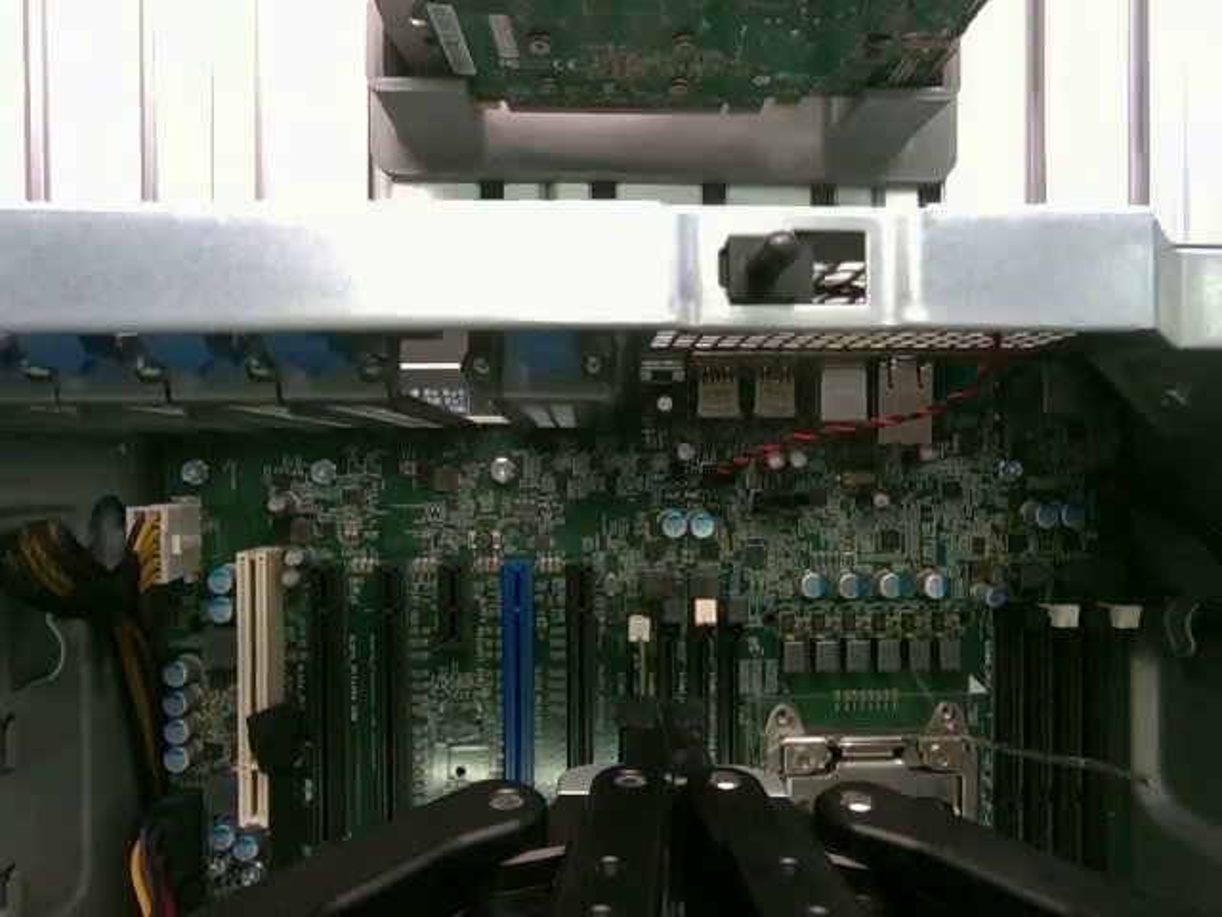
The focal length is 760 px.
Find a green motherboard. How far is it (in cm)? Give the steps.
Location: (531, 52)
Endpoints: (445, 54), (951, 54)
Span in the image = 951 - 445 = 506 px
Real span ≈ 14.5 cm
Depth = focal length × real span / span in the image = 760 × 14.5 / 506 = 21.8 cm
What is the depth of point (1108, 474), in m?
0.255
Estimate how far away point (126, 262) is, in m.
0.096
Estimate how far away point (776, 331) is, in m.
0.104
